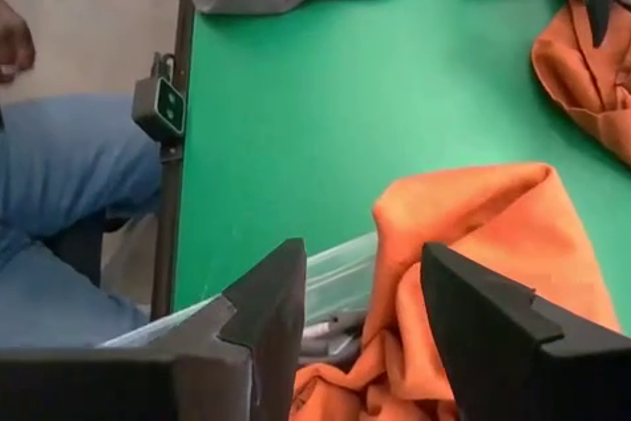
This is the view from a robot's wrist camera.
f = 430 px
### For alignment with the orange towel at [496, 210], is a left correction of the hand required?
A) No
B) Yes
A

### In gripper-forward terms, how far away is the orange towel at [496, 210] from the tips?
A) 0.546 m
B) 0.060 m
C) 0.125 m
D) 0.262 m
B

